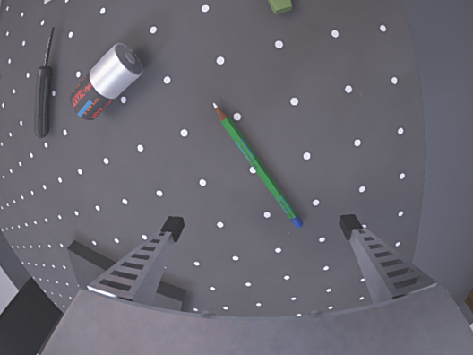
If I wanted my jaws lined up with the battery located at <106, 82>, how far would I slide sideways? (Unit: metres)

Left by 0.113 metres

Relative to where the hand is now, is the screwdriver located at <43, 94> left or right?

Left

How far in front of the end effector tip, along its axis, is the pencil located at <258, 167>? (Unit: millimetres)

53 millimetres

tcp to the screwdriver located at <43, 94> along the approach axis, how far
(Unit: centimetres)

4.9 centimetres

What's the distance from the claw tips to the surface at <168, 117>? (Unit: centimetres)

11.1 centimetres

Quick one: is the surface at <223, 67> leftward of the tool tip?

Yes

